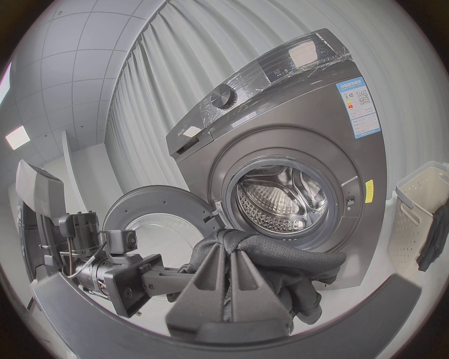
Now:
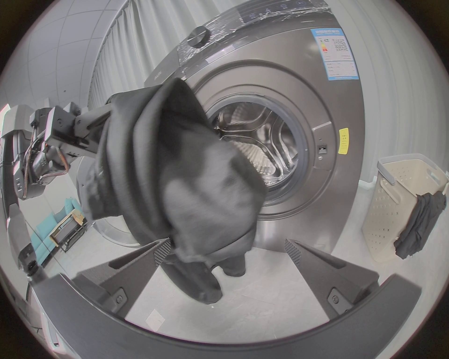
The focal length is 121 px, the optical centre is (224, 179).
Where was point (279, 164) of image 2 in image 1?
[301, 203]
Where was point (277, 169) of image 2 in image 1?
[300, 208]
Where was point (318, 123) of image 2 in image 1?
[346, 178]
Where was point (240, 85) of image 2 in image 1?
[268, 148]
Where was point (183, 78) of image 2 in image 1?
[207, 139]
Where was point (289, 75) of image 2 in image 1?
[317, 136]
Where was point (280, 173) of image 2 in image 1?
[304, 211]
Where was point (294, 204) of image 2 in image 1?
[326, 249]
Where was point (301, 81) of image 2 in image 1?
[328, 141]
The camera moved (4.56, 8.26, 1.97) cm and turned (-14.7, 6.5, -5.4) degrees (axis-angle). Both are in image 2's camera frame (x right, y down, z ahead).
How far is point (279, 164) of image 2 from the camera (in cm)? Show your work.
In image 1: (301, 203)
Lens distortion: too large to triangulate
Depth ≈ 58.3 cm
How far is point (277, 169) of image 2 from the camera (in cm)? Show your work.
In image 1: (300, 208)
Lens distortion: too large to triangulate
Depth ≈ 60.1 cm
